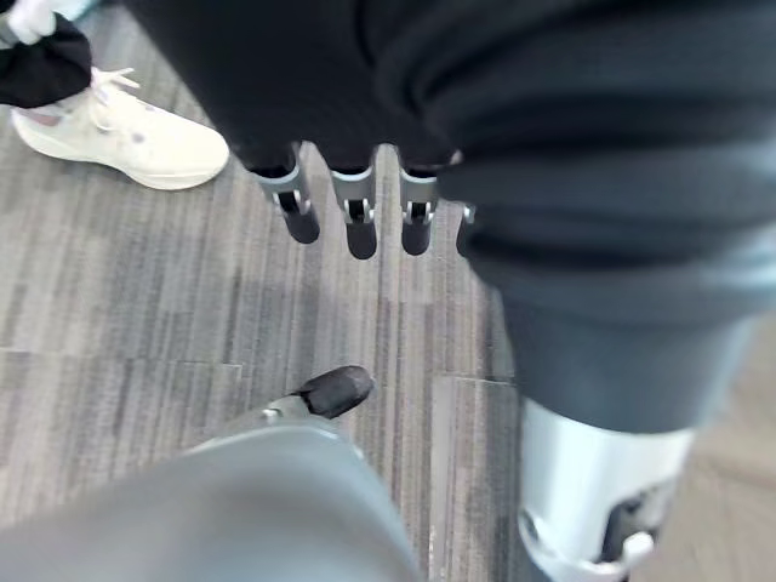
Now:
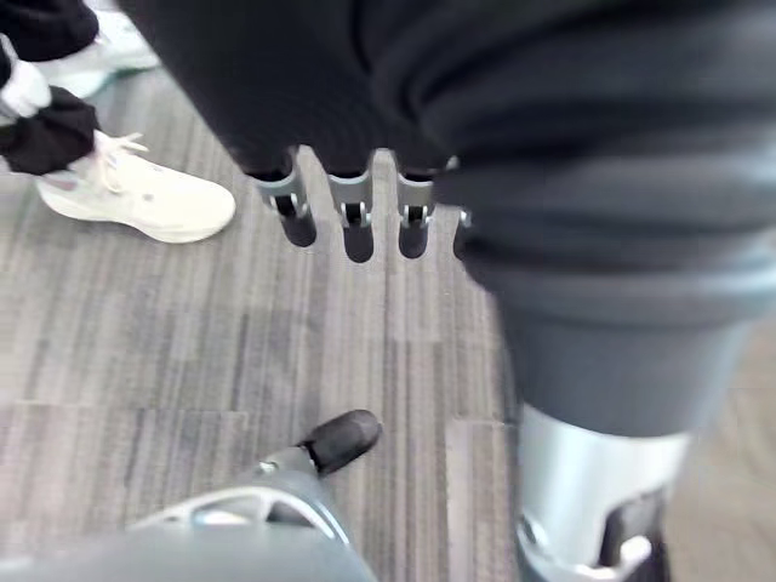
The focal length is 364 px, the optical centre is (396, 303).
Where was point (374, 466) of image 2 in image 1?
[364, 416]
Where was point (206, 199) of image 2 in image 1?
[199, 144]
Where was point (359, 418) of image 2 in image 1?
[353, 374]
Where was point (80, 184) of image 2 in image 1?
[65, 120]
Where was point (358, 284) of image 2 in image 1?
hidden
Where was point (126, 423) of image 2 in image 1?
[113, 373]
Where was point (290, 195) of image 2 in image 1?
on the gripper
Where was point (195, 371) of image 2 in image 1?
[187, 323]
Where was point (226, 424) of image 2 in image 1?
[219, 376]
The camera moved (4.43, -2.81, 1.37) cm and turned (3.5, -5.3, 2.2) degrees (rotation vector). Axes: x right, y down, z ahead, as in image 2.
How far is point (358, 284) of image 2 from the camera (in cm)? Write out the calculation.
Same point in image 1: hidden, so can't triangulate
Depth by eye: about 61.4 cm
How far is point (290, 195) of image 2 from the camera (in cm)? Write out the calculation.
Same point in image 1: it moves with the camera, so can't triangulate
Depth by eye: about 13.7 cm
